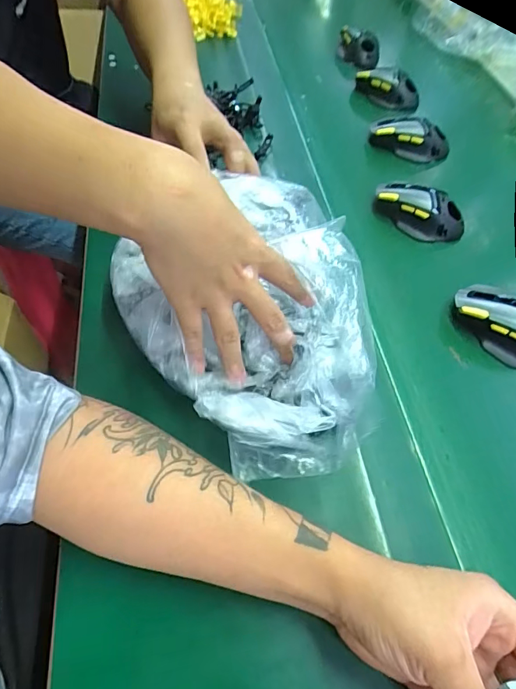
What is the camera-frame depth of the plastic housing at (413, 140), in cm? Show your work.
Edges: (371, 127), (447, 156)
True size parallel to the image plane ≈ 11.7 cm
Size in the image = sqrt((447 - 371)^2 + (156 - 127)^2) = 81 px
Focal length ≈ 430 px
Distance = focal length * true size / size in the image = 430 * 11.7 / 81 = 62.1 cm
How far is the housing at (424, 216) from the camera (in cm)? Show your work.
Edges: (372, 204), (464, 223)
True size parallel to the image plane ≈ 11.5 cm
Size in the image = sqrt((464 - 372)^2 + (223 - 204)^2) = 94 px
Distance = focal length * true size / size in the image = 430 * 11.5 / 94 = 52.6 cm
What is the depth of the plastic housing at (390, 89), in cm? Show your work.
Edges: (354, 87), (418, 93)
True size parallel to the image plane ≈ 10.4 cm
Size in the image = sqrt((418 - 354)^2 + (93 - 87)^2) = 64 px
Distance = focal length * true size / size in the image = 430 * 10.4 / 64 = 69.9 cm
